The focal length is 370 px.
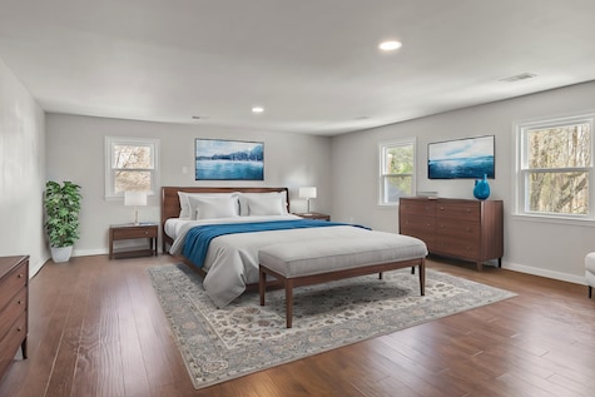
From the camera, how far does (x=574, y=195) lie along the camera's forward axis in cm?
437

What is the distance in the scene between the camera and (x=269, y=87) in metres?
4.32

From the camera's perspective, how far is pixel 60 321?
3298 mm

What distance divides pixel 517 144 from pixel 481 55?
2148mm

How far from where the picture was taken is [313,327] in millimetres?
3094

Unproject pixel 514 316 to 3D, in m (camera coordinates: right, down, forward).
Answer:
(1.93, 1.04, 3.29)

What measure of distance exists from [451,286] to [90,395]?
356 cm

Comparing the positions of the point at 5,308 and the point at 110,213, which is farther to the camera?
the point at 110,213

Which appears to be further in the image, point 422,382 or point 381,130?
point 381,130

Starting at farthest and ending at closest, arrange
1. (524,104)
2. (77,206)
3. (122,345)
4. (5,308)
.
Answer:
(77,206), (524,104), (122,345), (5,308)

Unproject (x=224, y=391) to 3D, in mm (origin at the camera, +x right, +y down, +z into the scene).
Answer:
(-409, 1092, 2189)

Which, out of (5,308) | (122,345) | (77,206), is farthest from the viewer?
(77,206)

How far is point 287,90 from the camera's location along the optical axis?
4.50 m

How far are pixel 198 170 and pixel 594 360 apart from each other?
6213 millimetres

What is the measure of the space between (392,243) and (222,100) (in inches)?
115

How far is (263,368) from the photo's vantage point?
8.00 feet

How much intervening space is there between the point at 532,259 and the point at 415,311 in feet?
7.81

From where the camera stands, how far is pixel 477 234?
16.0ft

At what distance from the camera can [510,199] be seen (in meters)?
4.96

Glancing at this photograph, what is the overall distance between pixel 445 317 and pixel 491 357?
757 millimetres

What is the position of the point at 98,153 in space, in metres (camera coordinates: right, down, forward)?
(-3.28, -0.76, 6.26)

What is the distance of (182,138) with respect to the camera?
6922mm

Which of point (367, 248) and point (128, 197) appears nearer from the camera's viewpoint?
point (367, 248)
